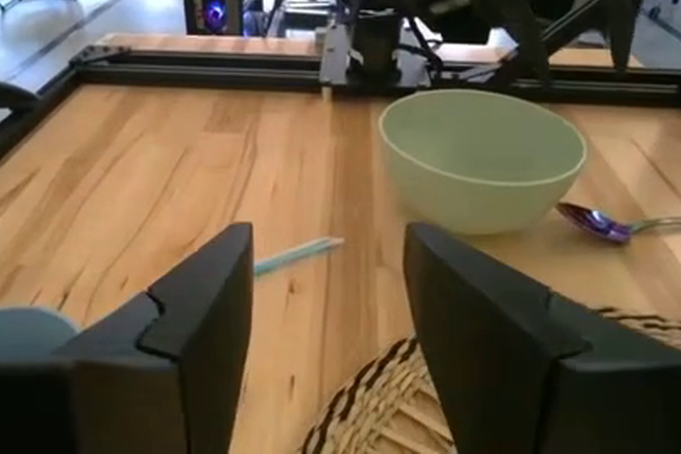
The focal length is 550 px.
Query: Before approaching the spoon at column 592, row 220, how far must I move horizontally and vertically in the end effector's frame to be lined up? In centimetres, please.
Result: To center the spoon at column 592, row 220 on the tool axis, the gripper moves 23.4 centimeters to the right and 14.0 centimeters down.
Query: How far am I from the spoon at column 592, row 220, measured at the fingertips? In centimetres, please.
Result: The gap between the jaw tips and the spoon at column 592, row 220 is about 40.0 centimeters.
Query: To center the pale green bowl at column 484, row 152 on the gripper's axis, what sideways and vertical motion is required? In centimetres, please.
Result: The alignment correction needed for the pale green bowl at column 484, row 152 in the gripper frame is 17.2 centimeters to the right and 11.2 centimeters down.
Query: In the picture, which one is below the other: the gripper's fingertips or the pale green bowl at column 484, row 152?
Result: The gripper's fingertips appear below the pale green bowl at column 484, row 152 in the picture.
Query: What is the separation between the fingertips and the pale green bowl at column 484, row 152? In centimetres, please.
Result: The gap from the gripper tips to the pale green bowl is around 42.5 centimeters.
